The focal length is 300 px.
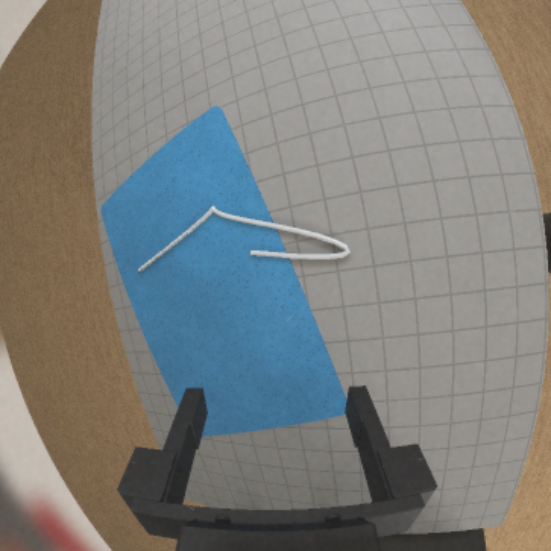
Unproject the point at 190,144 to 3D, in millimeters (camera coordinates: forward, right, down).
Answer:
(301, -94, -148)

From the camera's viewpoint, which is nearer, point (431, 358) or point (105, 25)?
point (431, 358)

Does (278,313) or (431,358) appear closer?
(431,358)

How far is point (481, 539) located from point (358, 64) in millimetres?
692

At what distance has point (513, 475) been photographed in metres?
0.20

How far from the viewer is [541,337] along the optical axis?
190 mm

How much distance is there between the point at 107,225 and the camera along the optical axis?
0.37 m

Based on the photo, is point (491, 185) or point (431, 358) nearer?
point (491, 185)

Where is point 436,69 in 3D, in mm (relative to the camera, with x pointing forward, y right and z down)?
(200, 145, -197)

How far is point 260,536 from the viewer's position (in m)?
0.06

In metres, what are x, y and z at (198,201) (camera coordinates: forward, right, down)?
(0.305, -0.083, -0.081)

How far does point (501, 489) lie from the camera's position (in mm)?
205

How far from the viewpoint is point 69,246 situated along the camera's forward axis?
1.74 metres

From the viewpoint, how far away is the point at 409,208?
23.0 cm

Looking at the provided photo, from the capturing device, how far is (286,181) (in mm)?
268

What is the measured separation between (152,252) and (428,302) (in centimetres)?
30.6

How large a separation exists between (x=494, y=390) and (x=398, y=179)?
21.6 cm

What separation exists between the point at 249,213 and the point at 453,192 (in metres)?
0.19

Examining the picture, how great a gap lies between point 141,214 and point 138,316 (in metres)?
0.13

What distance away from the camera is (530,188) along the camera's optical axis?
183 mm

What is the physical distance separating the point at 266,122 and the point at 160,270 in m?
0.21
